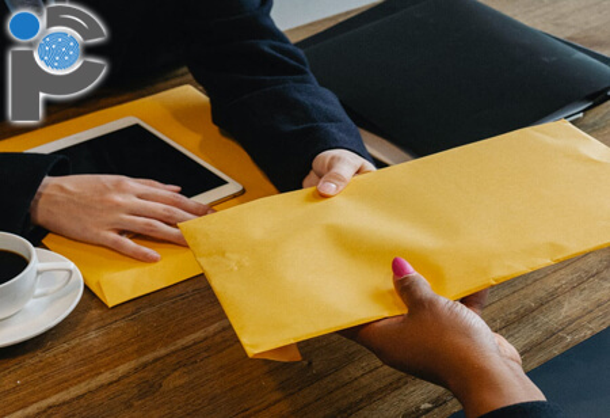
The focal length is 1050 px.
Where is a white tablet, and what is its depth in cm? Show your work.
Position in the image: (144, 158)
Edges: (30, 149), (241, 187)
Size in the image = √((241 - 30)² + (187 - 149)²) = 214 px
Real size ≈ 22.0 cm
Distance from the camera = focal length · real size / size in the image = 1050 · 22.0 / 214 = 107.9 cm
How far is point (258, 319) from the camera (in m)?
0.789
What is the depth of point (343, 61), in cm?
120.6
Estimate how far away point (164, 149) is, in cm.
108.1
